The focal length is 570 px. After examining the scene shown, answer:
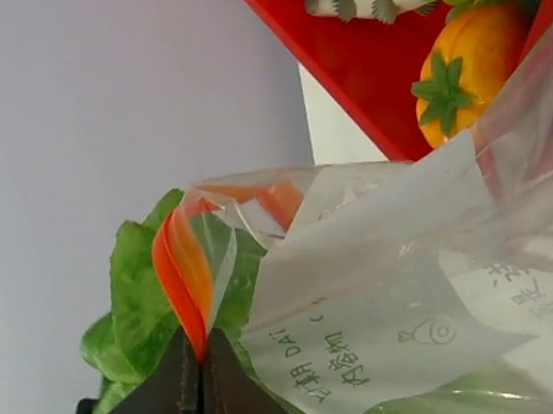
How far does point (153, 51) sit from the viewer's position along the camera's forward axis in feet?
2.052

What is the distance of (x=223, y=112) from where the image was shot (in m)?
0.668

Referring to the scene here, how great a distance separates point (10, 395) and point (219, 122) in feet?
1.327

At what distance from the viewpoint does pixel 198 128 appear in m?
0.660

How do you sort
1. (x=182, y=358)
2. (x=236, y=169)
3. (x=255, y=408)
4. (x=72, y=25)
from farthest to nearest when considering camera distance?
1. (x=236, y=169)
2. (x=72, y=25)
3. (x=182, y=358)
4. (x=255, y=408)

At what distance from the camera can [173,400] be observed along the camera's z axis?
9.0 cm

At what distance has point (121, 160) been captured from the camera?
63.2 cm

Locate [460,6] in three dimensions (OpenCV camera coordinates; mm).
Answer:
(103, -113, 348)

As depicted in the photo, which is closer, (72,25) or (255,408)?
(255,408)

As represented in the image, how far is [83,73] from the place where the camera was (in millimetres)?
601

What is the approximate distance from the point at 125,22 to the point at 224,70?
0.120 m

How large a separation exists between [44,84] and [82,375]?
339 millimetres

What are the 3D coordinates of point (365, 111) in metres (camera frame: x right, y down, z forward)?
(0.057, -0.062, 0.392)

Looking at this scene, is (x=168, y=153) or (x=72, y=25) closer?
(x=72, y=25)

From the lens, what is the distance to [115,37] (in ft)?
1.995

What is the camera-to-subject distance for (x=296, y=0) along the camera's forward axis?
49.5 cm

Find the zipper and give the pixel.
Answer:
(185, 272)

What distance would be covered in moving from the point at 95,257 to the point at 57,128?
0.150 metres
